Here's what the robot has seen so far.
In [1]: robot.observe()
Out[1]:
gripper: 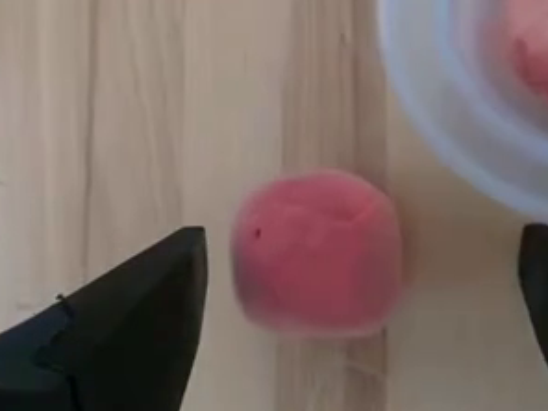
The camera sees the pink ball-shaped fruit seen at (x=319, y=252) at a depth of 10.2 cm.
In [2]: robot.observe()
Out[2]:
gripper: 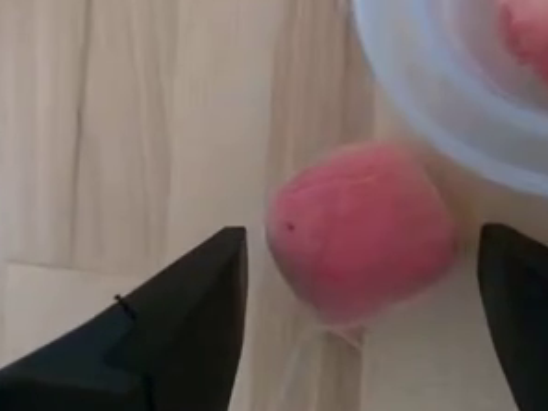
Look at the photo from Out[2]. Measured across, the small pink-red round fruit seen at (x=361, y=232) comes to 3.2 cm.
